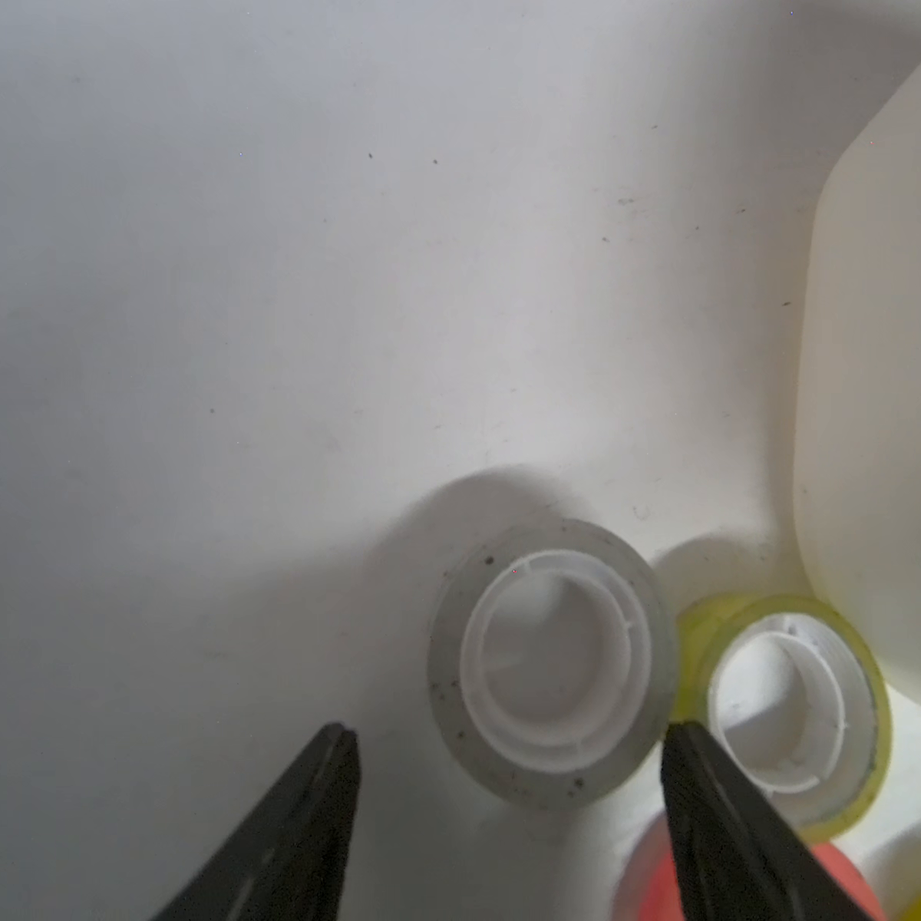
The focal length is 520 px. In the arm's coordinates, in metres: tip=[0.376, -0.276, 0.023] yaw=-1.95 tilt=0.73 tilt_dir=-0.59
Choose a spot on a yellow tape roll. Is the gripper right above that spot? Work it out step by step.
Yellow tape roll: at (811, 750)
Going straight down, the gripper lands at: (514, 742)
Error right in the picture ≈ 0.063 m
Error up in the picture ≈ -0.005 m
Picture right, in the arm's axes = (cos(yaw), sin(yaw)) = (cos(-1.95), sin(-1.95)) = (-0.370, -0.929)
Picture up, in the arm's axes = (-sin(yaw), cos(yaw)) = (0.929, -0.370)
Move = error right * picture right + error up * picture up = 0.063 * (-0.370, -0.929) + (-0.005) * (0.929, -0.370) = (-0.028, -0.057) m
Goal = tip + move = (0.376, -0.276) + (-0.028, -0.057) = (0.348, -0.333) m
Distance to move = sqrt((-0.028)^2 + (-0.057)^2) = 0.064 m
Lined up (within 0.02 m)? 0.064 >= 0.02, so no
